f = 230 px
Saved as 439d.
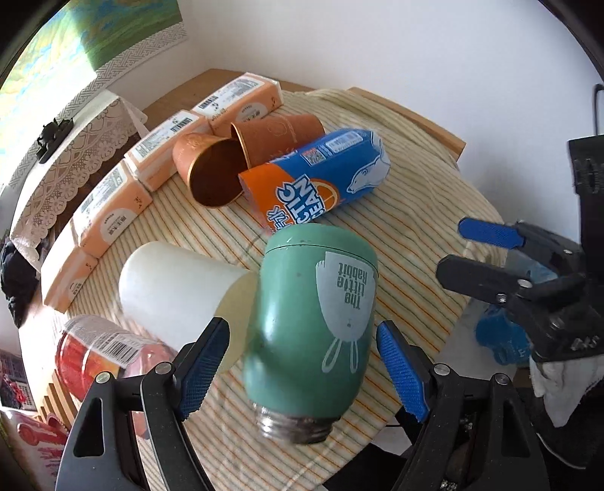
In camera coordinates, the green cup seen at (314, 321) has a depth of 0.106 meters.
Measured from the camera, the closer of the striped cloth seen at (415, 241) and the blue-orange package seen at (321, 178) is the blue-orange package.
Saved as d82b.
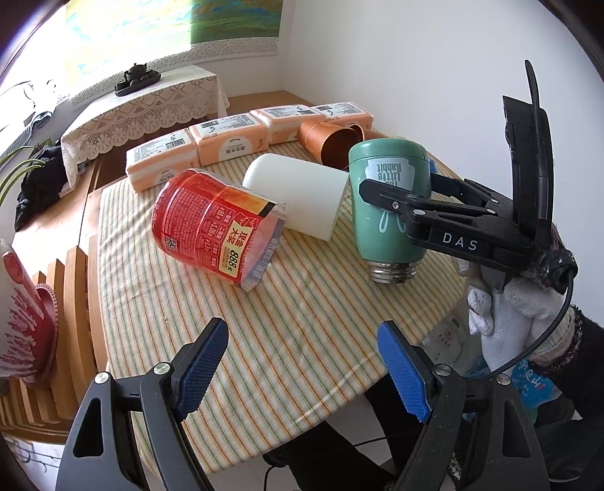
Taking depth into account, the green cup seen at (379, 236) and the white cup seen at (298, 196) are 0.080 meters apart.
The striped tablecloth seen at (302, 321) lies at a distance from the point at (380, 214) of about 0.111 meters.
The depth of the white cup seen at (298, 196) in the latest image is 0.204 meters.
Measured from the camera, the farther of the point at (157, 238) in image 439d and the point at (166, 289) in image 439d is the point at (157, 238) in image 439d.
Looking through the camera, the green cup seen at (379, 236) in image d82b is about 0.174 meters away.
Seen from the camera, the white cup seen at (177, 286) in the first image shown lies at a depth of 0.122 meters.
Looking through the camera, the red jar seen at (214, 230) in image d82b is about 0.154 meters away.
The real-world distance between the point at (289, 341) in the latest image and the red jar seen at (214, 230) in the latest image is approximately 0.107 meters.
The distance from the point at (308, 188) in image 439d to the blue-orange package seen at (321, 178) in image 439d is 0.013 meters.
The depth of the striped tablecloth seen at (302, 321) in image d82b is 0.198 meters.
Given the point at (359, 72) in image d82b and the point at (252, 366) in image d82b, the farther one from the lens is the point at (359, 72) in image d82b.
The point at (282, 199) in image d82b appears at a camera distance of 0.208 meters.
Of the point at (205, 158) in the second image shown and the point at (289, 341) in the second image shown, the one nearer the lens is the point at (289, 341) in the second image shown.
